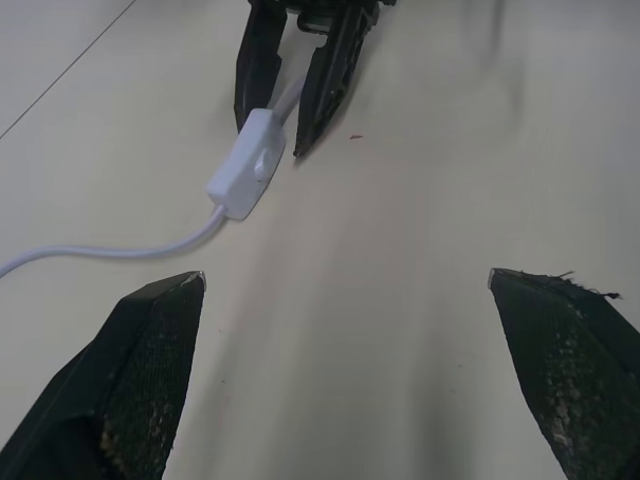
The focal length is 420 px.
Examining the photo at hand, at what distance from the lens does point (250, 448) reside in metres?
0.155

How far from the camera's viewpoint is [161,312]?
0.247 feet

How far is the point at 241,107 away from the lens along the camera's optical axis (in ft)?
0.742

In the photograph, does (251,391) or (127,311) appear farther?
(251,391)

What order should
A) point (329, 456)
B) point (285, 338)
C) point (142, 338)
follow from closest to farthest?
point (142, 338), point (329, 456), point (285, 338)

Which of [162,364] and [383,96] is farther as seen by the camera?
[383,96]

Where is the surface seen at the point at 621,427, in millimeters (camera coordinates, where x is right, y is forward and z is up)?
(45, 61, -28)

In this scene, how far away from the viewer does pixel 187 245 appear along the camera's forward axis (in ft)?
0.687

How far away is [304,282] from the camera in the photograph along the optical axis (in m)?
0.188

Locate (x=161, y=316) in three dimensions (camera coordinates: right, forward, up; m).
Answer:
(-0.029, 0.075, -0.014)

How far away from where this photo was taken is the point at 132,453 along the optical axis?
63 millimetres

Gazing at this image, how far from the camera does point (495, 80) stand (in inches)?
9.23

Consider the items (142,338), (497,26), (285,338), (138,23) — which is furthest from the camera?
(138,23)

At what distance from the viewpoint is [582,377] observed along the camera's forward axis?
69mm

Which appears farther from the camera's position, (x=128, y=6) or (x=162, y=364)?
(x=128, y=6)

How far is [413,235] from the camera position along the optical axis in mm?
191

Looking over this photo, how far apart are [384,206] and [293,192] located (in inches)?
1.87

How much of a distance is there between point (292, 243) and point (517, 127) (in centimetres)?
13.1

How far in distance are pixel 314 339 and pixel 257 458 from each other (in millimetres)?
50

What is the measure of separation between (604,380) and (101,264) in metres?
0.214

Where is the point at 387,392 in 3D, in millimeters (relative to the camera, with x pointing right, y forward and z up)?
(26, 158, -58)

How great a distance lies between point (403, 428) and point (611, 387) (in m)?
0.101

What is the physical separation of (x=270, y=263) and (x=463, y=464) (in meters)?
0.113
